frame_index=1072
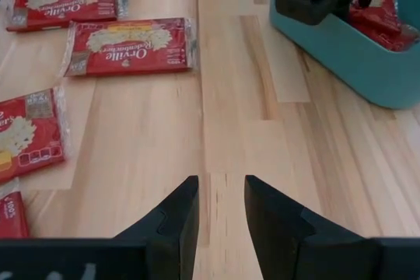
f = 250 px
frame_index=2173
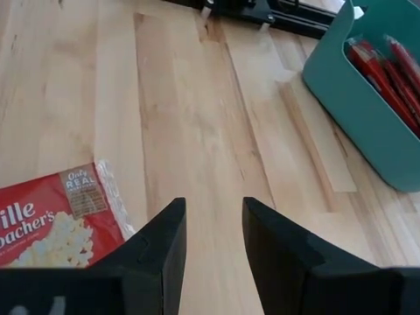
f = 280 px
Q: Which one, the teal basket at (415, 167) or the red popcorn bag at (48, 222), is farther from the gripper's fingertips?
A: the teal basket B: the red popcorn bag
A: A
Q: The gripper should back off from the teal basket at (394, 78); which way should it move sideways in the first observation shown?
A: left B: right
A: A
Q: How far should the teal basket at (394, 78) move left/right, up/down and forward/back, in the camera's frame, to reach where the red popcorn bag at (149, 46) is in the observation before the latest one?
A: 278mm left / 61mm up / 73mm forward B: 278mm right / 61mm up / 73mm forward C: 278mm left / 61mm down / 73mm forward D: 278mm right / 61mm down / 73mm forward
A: A
